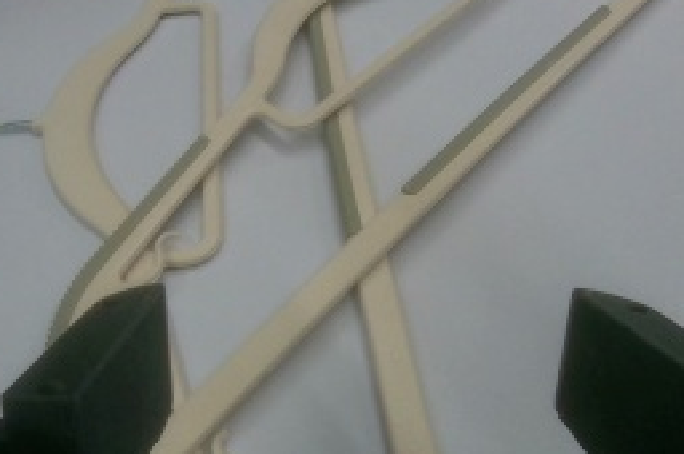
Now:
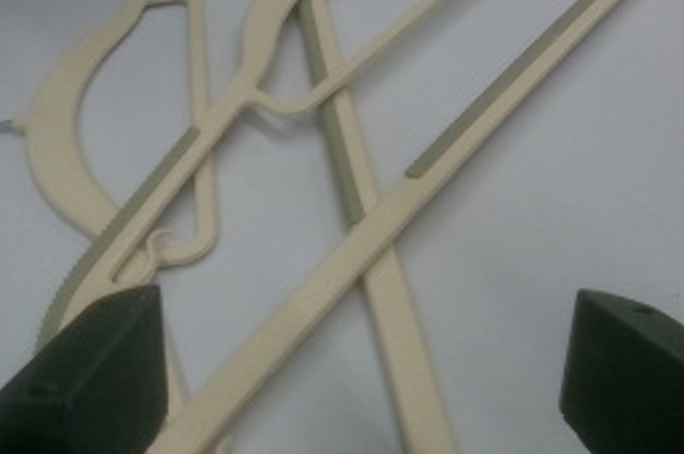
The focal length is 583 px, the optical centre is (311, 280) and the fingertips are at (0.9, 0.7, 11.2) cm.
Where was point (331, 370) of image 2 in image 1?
[327, 369]
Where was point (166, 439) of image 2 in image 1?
[168, 432]
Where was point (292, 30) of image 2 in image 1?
[301, 45]
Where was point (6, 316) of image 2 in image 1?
[20, 308]
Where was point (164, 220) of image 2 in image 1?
[172, 223]
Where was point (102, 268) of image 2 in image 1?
[112, 267]
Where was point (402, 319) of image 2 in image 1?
[392, 325]
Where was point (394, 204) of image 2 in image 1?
[390, 218]
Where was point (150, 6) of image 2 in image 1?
[166, 15]
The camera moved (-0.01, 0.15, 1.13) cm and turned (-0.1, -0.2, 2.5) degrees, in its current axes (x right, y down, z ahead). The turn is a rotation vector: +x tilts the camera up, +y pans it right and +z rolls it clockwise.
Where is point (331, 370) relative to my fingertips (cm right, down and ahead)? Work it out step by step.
In image 1: (327, 369)
Lens distortion: small
With the camera's turn undone = (327, 369) rotated by (0.1, 0.2, -2.5) degrees = (333, 367)
Disparity in y = 367 - 370 = -3 px, too small to triangulate
Depth by eye ~ 16.9 cm
Right of the camera = (x - centre x) * depth / focal length = (331 - 311) * 16.9 / 583 = 0.6 cm
Down from the camera = (y - centre y) * depth / focal length = (370 - 280) * 16.9 / 583 = 2.6 cm
From the fingertips = (right, down, depth) - fingertips = (0.6, 2.6, 16.9) - (0.9, 0.7, 11.2) = (-0.3, 1.9, 5.7) cm
Is that point where the fingertips would close? no
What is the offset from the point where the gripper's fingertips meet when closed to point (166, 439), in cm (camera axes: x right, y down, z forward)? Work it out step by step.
In image 1: (168, 432)
Lens distortion: small, but the shift is too small to rely on once the turn is undone
Depth by eye ~ 15.3 cm
Right of the camera = (x - centre x) * depth / focal length = (166 - 311) * 15.3 / 583 = -3.8 cm
Down from the camera = (y - centre y) * depth / focal length = (439 - 280) * 15.3 / 583 = 4.2 cm
From the fingertips = (right, down, depth) - fingertips = (-3.8, 4.2, 15.3) - (0.9, 0.7, 11.2) = (-4.7, 3.5, 4.1) cm
Is that point where the fingertips would close? no
